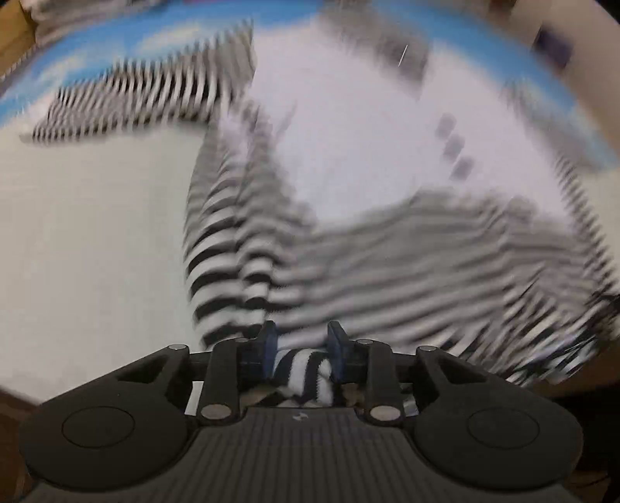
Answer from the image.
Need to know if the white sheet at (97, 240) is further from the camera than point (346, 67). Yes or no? No
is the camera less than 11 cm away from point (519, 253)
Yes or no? No
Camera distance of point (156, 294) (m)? 0.196 m
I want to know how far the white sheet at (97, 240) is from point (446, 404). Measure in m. 0.274 m
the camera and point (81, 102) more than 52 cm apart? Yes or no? No
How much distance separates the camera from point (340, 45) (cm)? 41.3 cm
